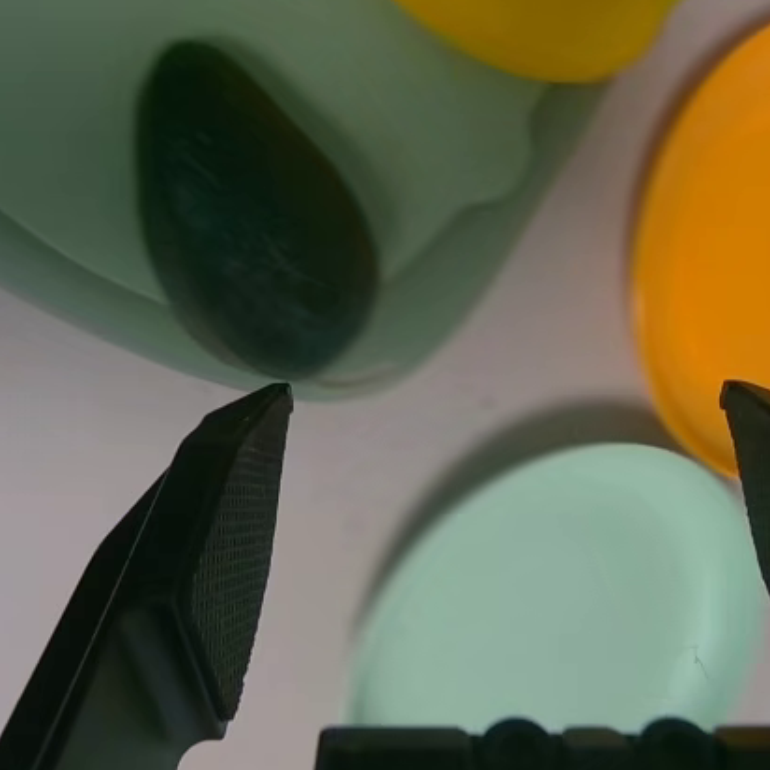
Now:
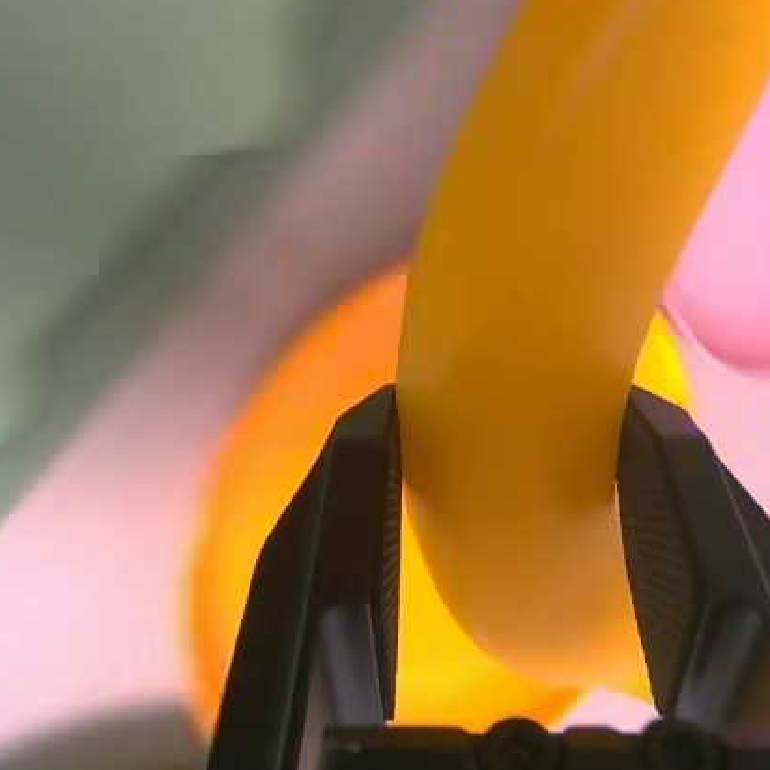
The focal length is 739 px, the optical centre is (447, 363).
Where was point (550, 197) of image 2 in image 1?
out of view
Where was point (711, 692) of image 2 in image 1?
on the gripper
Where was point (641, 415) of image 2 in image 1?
on the gripper
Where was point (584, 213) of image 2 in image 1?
out of view
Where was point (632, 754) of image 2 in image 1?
on the gripper
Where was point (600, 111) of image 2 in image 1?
out of view
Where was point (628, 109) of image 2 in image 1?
out of view
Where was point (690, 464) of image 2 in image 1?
on the gripper
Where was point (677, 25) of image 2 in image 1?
out of view
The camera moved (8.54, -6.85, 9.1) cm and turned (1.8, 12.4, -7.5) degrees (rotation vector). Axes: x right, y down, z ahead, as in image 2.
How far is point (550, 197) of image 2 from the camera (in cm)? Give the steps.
In image 1: out of view, so can't triangulate
Depth: about 9.7 cm
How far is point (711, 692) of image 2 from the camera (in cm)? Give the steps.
In image 1: it moves with the camera, so can't triangulate
Depth: about 8.5 cm
